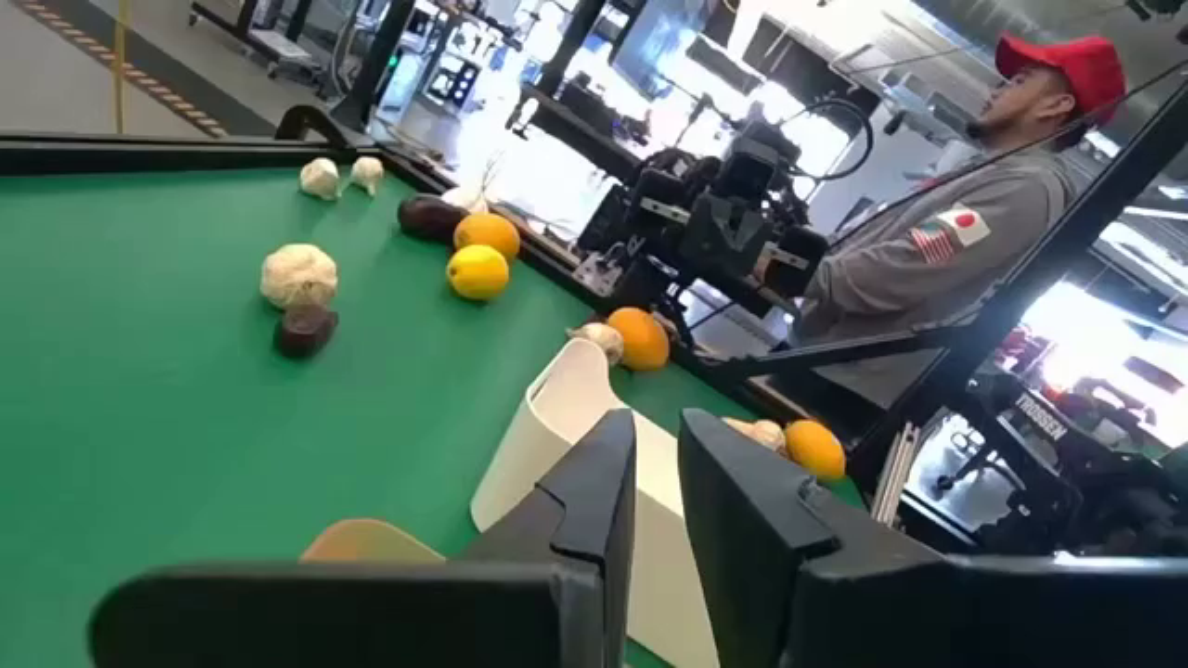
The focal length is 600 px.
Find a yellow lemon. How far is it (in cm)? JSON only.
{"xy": [476, 271], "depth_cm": 54.8}
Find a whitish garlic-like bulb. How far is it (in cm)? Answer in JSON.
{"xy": [299, 271], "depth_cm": 37.3}
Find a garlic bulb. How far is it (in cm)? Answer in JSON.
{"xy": [368, 167], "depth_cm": 63.3}
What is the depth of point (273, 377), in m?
0.332
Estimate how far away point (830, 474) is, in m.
0.676
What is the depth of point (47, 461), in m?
0.227
